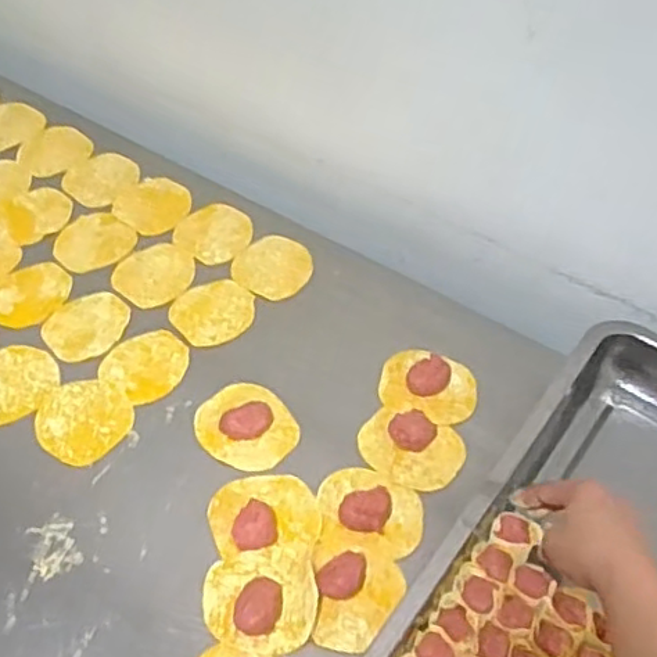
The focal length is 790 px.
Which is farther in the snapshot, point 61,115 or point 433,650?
point 61,115

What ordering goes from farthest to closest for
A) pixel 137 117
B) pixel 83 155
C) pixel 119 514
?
pixel 137 117
pixel 83 155
pixel 119 514

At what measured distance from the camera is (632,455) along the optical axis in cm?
71.0

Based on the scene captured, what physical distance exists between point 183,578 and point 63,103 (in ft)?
2.256

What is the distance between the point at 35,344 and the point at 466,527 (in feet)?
1.347

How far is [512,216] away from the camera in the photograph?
2.547 ft

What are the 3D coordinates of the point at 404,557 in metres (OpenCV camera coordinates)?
(0.057, 0.176, 0.600)

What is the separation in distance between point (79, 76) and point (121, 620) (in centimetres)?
70.0

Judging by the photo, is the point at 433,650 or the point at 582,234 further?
the point at 582,234

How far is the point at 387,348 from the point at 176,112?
1.342ft

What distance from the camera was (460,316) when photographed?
2.577 ft

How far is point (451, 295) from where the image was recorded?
2.748ft

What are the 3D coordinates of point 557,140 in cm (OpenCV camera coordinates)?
(20.1, -16.5, 72.3)

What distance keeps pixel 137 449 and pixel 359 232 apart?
0.361 meters

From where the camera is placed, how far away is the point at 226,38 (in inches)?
34.13

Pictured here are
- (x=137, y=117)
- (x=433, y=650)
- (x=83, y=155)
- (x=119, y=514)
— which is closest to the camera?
(x=433, y=650)

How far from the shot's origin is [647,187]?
68.7cm

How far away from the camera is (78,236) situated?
2.613 ft

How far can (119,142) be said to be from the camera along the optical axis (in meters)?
1.012

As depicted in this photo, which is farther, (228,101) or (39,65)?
(39,65)

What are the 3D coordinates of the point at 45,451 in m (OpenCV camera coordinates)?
(-0.235, 0.102, 0.632)

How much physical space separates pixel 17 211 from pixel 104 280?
138 mm

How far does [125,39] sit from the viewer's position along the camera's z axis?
36.53 inches
